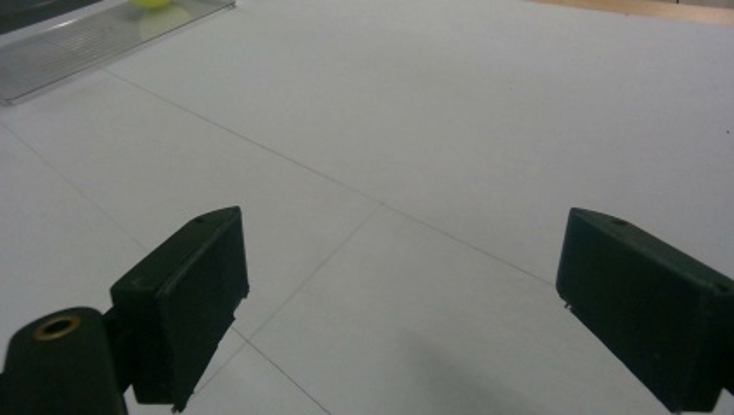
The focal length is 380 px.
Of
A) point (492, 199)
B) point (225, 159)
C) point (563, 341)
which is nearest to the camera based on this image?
point (563, 341)

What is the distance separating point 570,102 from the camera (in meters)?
0.248

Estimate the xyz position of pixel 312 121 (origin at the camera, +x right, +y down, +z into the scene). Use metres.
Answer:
(-0.036, -0.060, 0.259)

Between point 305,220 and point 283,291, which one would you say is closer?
point 283,291

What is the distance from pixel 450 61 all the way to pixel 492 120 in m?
0.084

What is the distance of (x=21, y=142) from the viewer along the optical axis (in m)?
0.279

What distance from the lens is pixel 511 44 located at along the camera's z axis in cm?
31.2

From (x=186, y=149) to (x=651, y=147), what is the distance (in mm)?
286

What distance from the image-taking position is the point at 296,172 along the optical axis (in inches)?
8.82

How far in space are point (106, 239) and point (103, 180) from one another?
5.7 centimetres

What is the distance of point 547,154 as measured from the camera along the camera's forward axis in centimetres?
21.5

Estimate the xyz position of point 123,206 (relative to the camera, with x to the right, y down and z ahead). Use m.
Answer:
(-0.142, -0.001, 0.219)

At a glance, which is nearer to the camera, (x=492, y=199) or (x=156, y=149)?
(x=492, y=199)

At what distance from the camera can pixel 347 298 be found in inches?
6.45

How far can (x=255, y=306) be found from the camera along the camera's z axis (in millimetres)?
165

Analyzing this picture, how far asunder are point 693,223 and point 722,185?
0.036 m

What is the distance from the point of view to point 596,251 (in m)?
0.084
